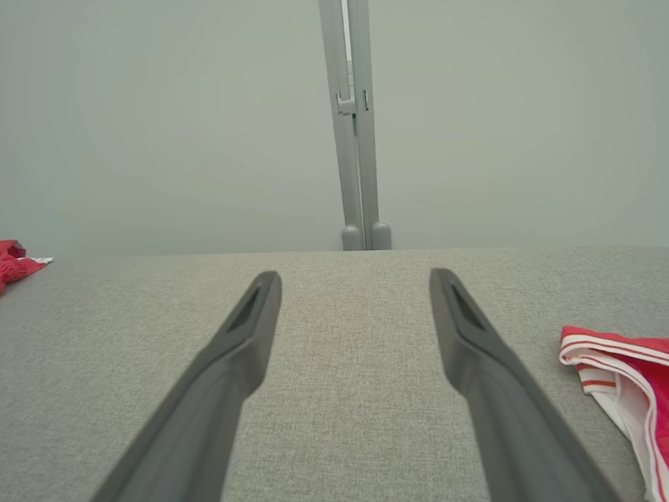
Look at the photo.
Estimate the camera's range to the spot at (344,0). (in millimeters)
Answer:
It's about 584 millimeters away.
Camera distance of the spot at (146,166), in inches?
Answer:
Around 29.3 inches.
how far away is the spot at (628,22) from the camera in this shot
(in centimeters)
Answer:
About 54.9 centimeters from the camera.
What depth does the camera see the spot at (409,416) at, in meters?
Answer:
0.243 meters, roughly.
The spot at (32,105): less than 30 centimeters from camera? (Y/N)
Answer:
N
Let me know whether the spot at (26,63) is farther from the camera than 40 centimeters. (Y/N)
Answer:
Y
